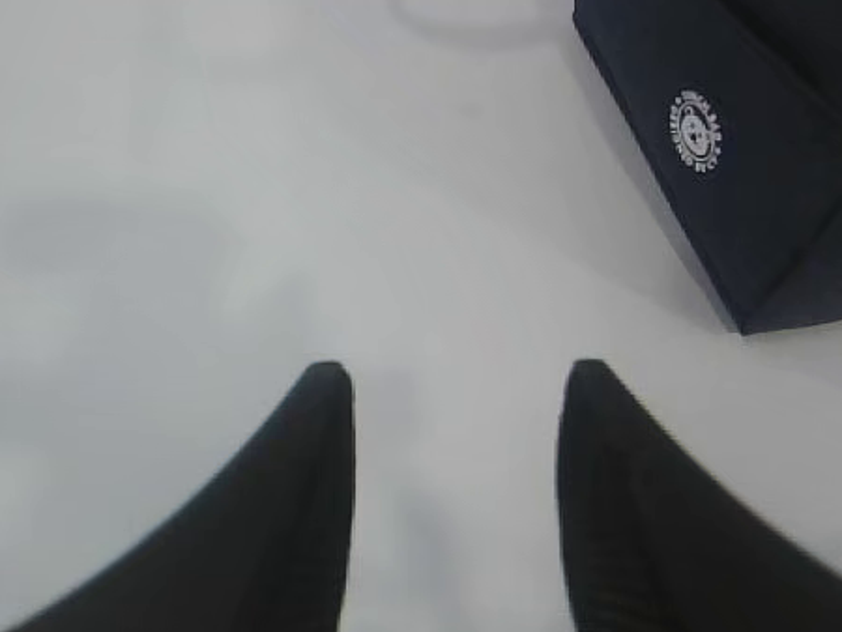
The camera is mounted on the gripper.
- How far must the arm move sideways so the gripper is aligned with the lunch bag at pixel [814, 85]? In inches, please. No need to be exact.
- 5 inches to the right
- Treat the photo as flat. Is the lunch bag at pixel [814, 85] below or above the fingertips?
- above
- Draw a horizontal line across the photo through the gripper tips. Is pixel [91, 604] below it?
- yes
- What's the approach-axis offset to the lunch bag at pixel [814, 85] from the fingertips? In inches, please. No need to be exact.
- 9 inches
